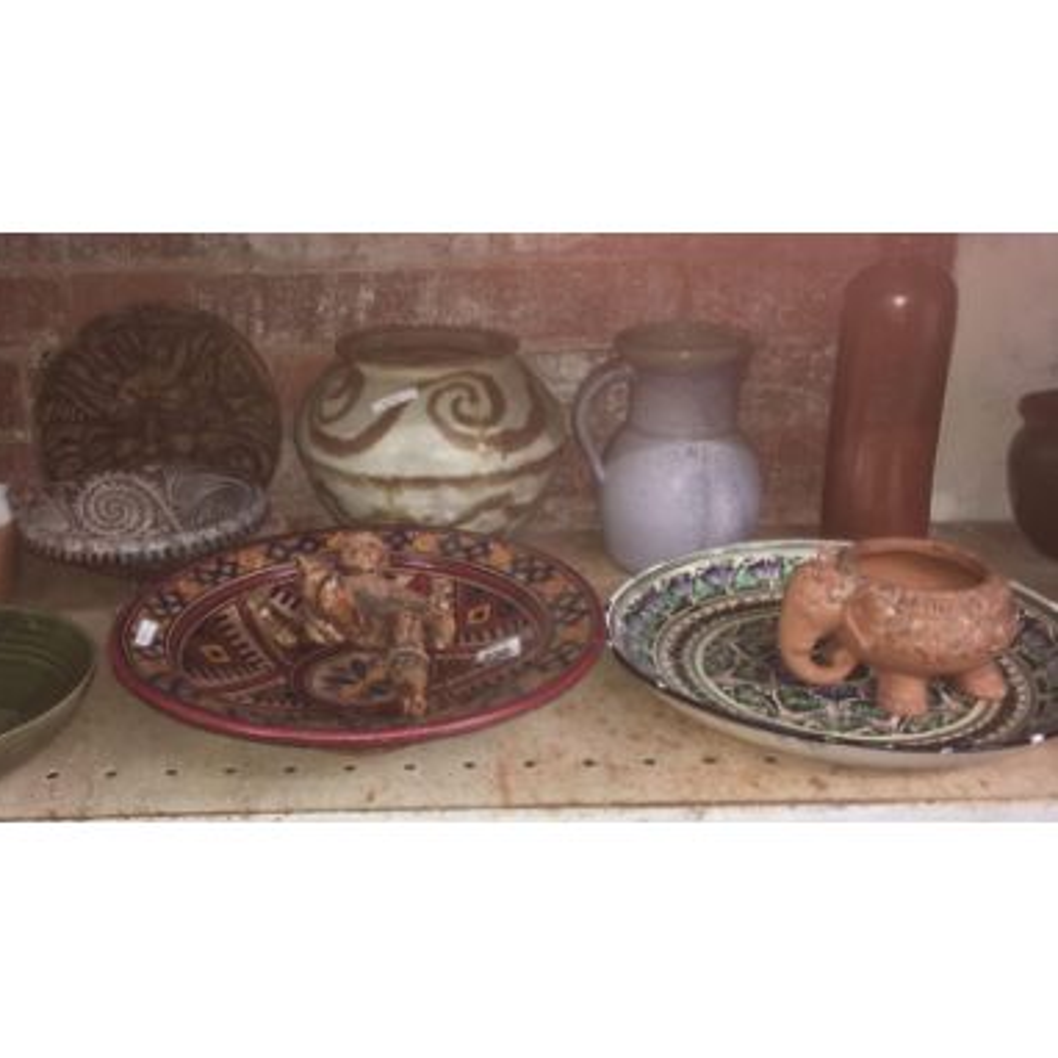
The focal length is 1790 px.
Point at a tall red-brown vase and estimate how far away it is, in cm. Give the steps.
Position in the image: (887, 400)
Edge pixels: (871, 535), (907, 261)
Size in pixels = √((907 − 871)² + (535 − 261)²) = 276 px
Actual size ≈ 21.2 cm
Depth = focal length × actual size ÷ size in pixels = 1790 × 21.2 ÷ 276 = 137.5 cm
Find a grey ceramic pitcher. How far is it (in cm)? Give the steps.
Position in the image: (674, 444)
Edge pixels: (668, 558), (677, 322)
Size in pixels = √((677 − 668)² + (558 − 322)²) = 236 px
Actual size ≈ 17.8 cm
Depth = focal length × actual size ÷ size in pixels = 1790 × 17.8 ÷ 236 = 135.0 cm
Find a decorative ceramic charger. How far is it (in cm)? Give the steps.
Position in the image: (333, 685)
Edge pixels: (112, 652), (599, 630)
Size in pixels = √((599 − 112)² + (652 − 630)²) = 487 px
Actual size ≈ 34.1 cm
Depth = focal length × actual size ÷ size in pixels = 1790 × 34.1 ÷ 487 = 125.3 cm
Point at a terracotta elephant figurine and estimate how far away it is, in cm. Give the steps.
Position in the image: (898, 619)
Edge pixels: (785, 610), (1015, 630)
Size in pixels = √((1015 − 785)² + (630 − 610)²) = 231 px
Actual size ≈ 15.2 cm
Depth = focal length × actual size ÷ size in pixels = 1790 × 15.2 ÷ 231 = 117.8 cm
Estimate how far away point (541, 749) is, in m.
1.198
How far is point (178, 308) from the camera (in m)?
1.496
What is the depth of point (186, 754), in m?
1.194
